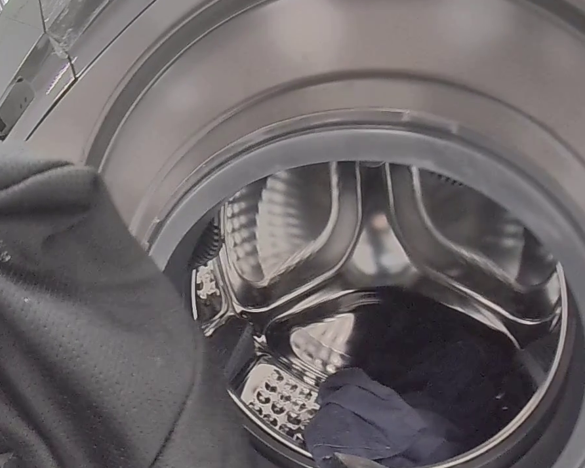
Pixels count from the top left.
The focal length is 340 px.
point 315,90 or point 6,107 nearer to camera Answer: Point 315,90
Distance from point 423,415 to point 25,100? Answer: 46.4 cm
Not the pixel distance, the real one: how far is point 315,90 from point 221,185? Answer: 6.8 cm
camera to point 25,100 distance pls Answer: 20.0 cm
